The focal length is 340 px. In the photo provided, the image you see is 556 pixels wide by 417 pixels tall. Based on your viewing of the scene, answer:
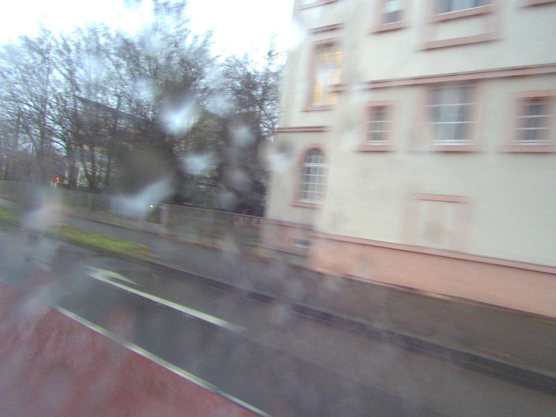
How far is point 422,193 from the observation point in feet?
25.6

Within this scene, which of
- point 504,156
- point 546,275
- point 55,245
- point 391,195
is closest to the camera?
point 546,275

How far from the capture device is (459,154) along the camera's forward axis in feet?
24.4

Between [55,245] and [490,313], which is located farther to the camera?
[55,245]

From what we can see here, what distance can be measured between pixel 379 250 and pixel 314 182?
6.02m

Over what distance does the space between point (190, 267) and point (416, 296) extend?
17.1 feet

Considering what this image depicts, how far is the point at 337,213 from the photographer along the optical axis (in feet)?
29.1

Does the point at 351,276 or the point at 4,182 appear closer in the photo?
the point at 351,276

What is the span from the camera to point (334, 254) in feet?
28.8

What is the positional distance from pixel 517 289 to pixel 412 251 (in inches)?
82.2

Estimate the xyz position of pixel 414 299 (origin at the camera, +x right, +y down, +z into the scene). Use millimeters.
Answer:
(2971, 1911, 7384)

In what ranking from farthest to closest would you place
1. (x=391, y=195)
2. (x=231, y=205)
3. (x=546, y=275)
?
1. (x=231, y=205)
2. (x=391, y=195)
3. (x=546, y=275)

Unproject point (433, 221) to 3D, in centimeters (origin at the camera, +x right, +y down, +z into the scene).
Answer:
(349, 29, 762)

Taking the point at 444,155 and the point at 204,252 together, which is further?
the point at 204,252

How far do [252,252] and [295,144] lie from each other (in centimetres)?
552

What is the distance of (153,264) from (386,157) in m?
6.07

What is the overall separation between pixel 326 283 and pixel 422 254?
2287mm

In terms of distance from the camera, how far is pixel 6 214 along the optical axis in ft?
49.8

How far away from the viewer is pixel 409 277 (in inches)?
306

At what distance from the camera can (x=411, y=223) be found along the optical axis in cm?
787

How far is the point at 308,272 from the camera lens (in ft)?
29.2

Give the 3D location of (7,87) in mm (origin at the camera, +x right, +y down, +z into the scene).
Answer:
(-14130, -6060, 18331)

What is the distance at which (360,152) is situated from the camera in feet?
28.3
